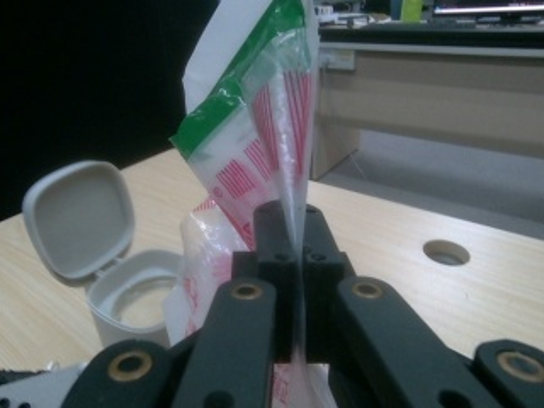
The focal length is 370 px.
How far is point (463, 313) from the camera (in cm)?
34.4
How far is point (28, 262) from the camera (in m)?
0.454
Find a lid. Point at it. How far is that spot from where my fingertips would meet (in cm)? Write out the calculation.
Where the fingertips would meet: at (278, 226), depth ≈ 11.2 cm
Lid: at (75, 204), depth ≈ 25.0 cm
Forward = object depth - fingertip depth = 25.0 - 11.2 = 13.8 cm
Right of the fingertips ≈ -12.6 cm
Down from the fingertips ≈ -0.6 cm
Total distance = sqrt(forward^2 + right^2 + down^2) = sqrt(13.8^2 + (-12.6)^2 + (-0.6)^2) = 18.7 cm
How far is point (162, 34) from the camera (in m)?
1.091
